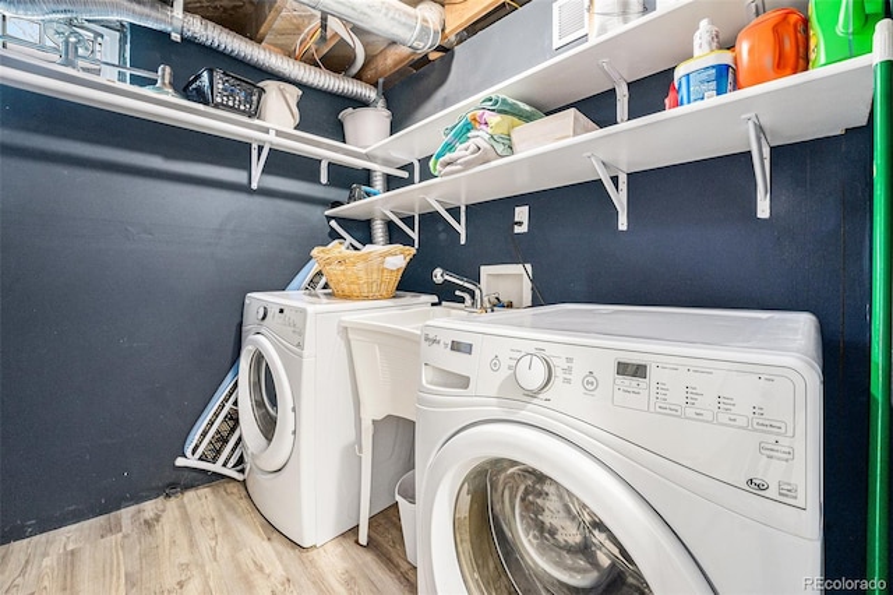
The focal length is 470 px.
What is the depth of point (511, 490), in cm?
103.9
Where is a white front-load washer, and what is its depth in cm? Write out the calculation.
Location: (311, 415)
Endpoints: (295, 292), (325, 541)
Apparent size = sqrt((325 - 295)^2 + (541 - 292)^2) = 251 px
True size ≈ 83.0 cm
Distance from the camera = focal length * true size / apparent size = 470 * 83.0 / 251 = 155.4 cm
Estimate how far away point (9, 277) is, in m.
1.570
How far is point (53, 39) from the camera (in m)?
1.626
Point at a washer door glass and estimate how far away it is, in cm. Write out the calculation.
Location: (265, 405)
Endpoints: (258, 334), (272, 471)
Apparent size = sqrt((272 - 258)^2 + (471 - 334)^2) = 138 px
True size ≈ 51.4 cm
Distance from the camera = focal length * true size / apparent size = 470 * 51.4 / 138 = 175.1 cm
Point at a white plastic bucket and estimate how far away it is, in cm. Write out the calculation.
Location: (408, 513)
Endpoints: (406, 474), (410, 563)
Apparent size = sqrt((410 - 406)^2 + (563 - 474)^2) = 89 px
True size ≈ 27.3 cm
Distance from the camera = focal length * true size / apparent size = 470 * 27.3 / 89 = 144.2 cm
